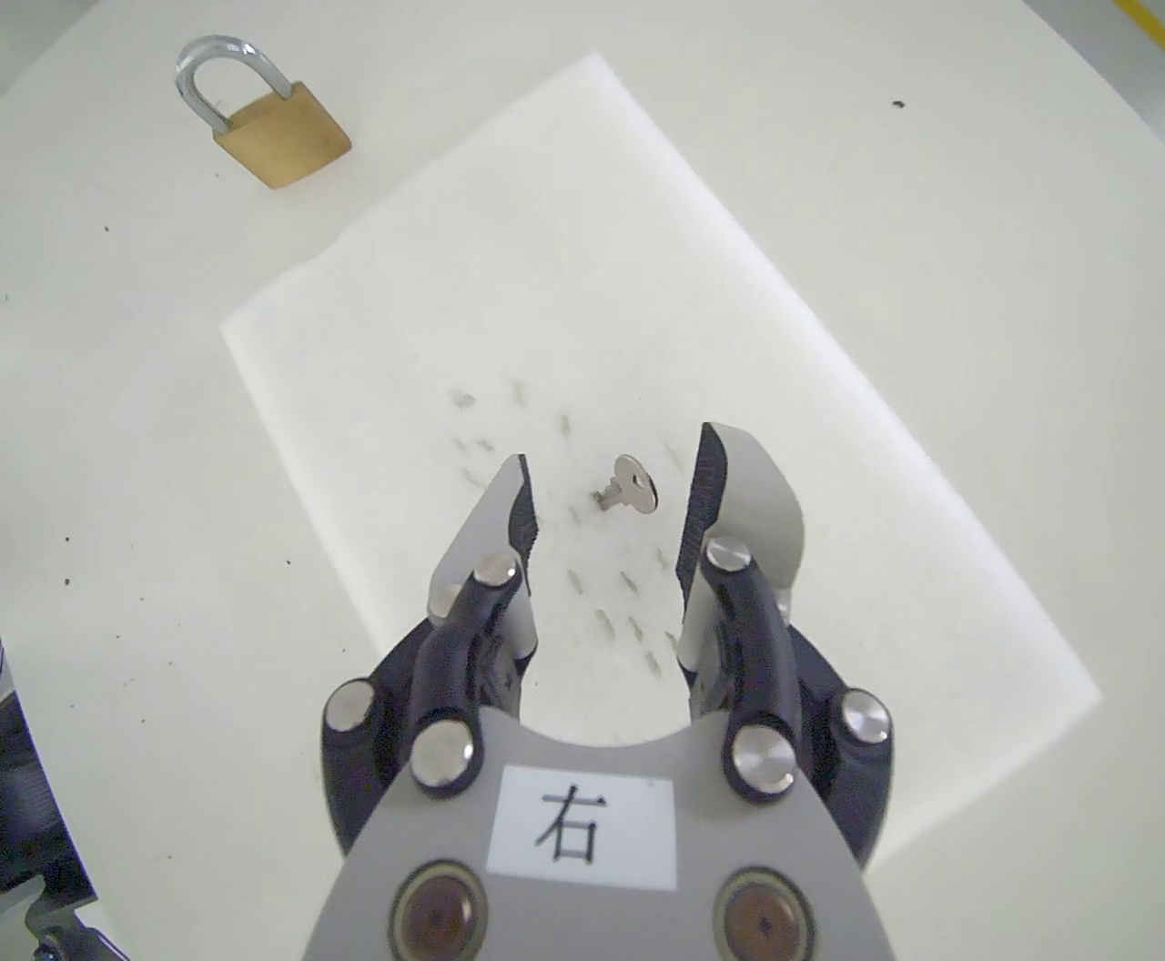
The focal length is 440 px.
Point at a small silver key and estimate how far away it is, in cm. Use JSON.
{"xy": [628, 487], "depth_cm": 14.7}
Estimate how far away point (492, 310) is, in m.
0.164
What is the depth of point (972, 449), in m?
0.132
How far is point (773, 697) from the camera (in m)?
0.061
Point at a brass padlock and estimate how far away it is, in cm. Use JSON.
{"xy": [272, 126], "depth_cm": 17.0}
